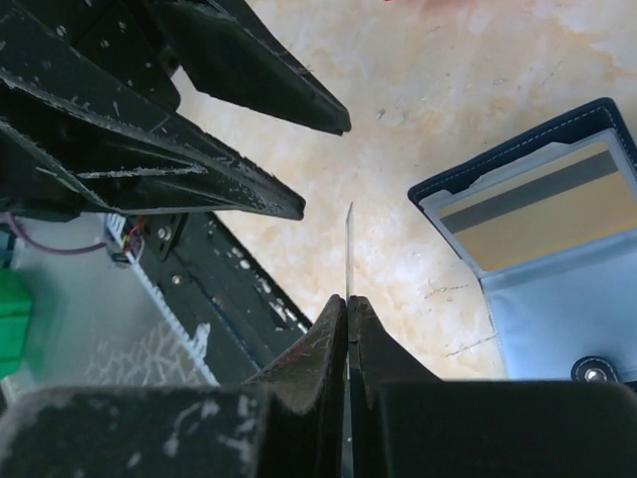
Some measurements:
Operator: Camera-to-pixel (27,360) range?
A. 22.1 centimeters
B. 33.4 centimeters
C. 50.3 centimeters
D. 75.7 centimeters
Robot: D. 75.7 centimeters
Operator: What is the depth value of pixel (126,144)?
A. 10.2 centimeters
B. 16.0 centimeters
Robot: B. 16.0 centimeters
Operator: Tell me the distance from the viewpoint to pixel (120,258).
A. 120.5 centimeters
B. 55.2 centimeters
Robot: B. 55.2 centimeters
Operator: What's the 3D distance pixel (43,86) to pixel (89,460)?
A. 7.6 centimeters
B. 12.1 centimeters
C. 4.7 centimeters
Robot: B. 12.1 centimeters
